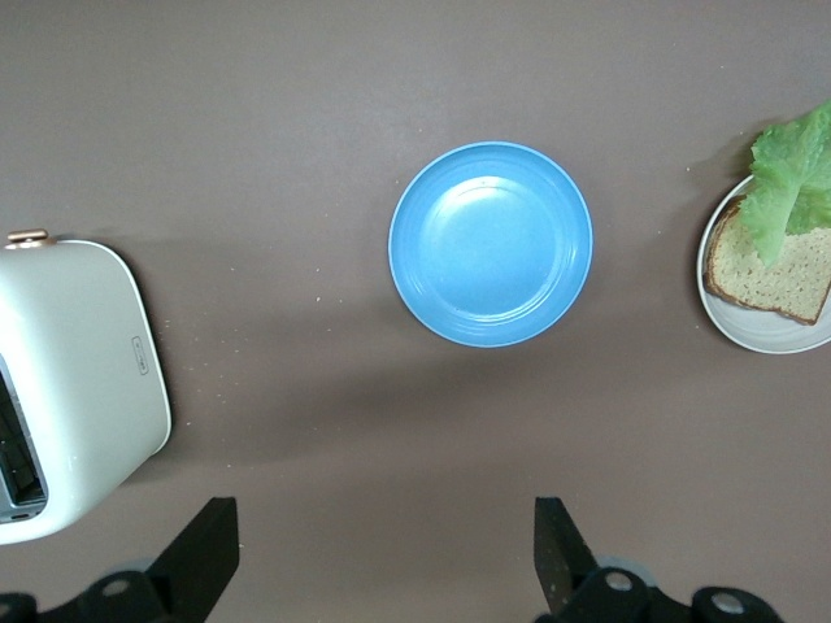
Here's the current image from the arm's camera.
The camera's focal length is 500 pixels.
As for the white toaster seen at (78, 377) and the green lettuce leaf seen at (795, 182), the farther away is the green lettuce leaf.
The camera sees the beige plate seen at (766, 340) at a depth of 20.6 inches.
